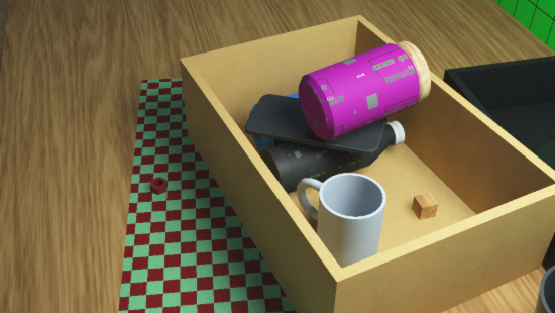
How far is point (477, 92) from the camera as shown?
0.864m

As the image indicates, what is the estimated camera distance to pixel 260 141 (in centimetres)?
79.8

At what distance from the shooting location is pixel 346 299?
534mm

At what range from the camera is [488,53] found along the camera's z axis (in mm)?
1016

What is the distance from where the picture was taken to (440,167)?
0.772m

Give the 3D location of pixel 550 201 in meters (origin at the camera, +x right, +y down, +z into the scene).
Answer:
(0.258, 0.042, 0.596)

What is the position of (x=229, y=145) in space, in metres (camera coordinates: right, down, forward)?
(-0.052, -0.012, 0.680)

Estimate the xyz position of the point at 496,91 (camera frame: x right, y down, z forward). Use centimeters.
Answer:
(30.3, -9.0, 87.1)

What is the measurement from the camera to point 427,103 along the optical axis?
759 mm

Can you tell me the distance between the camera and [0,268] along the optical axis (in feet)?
2.208

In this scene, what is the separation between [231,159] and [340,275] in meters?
0.221

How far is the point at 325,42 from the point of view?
84.7cm

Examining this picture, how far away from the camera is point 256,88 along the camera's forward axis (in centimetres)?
84.0
